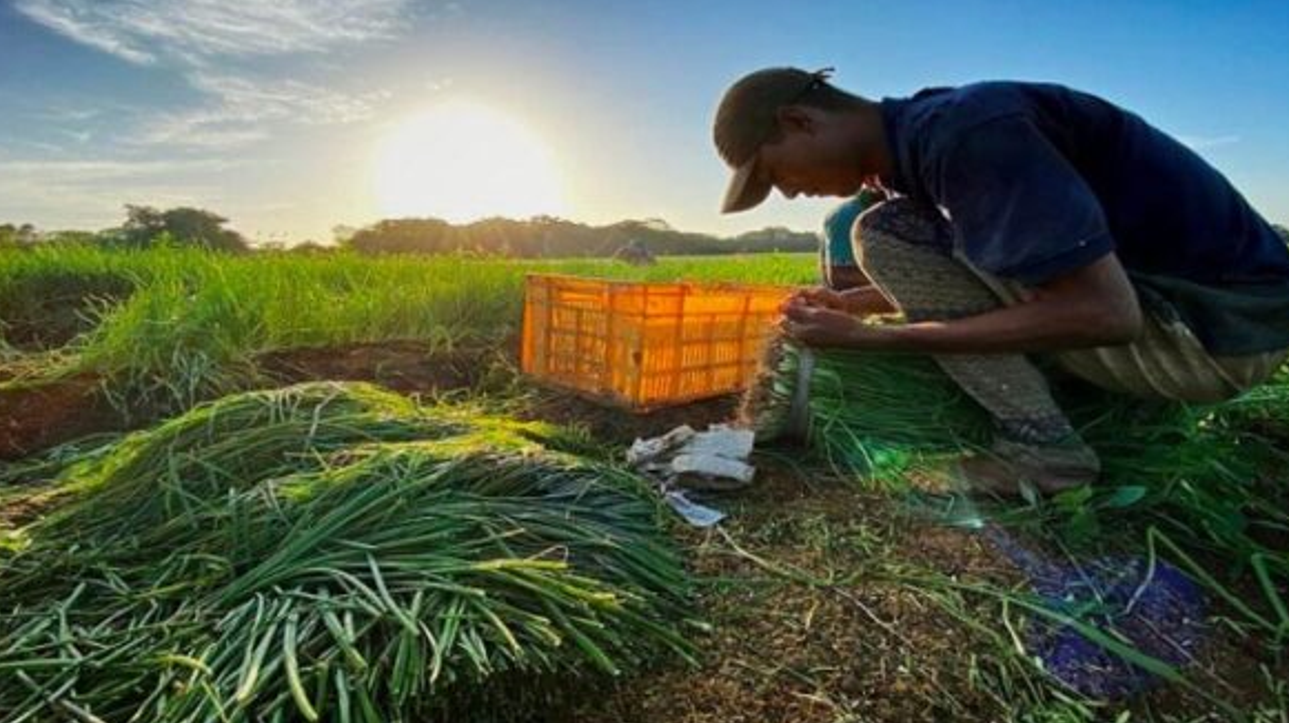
the harvested onion bundle at pixel (864,411) to the orange plastic crate at pixel (644,338) dist - 0.6 m
distance from camera to the harvested onion bundle at pixel (864,411) - 1.4 m
the beige cap at pixel (755,127) z distance from camera - 1.2 m
camera depth of the orange plastic crate at pixel (644,338) - 1.9 m
farther one between the surface at (1225,233) and the surface at (247,542) - the surface at (1225,233)
measured depth of the surface at (662,353) - 1.9 m
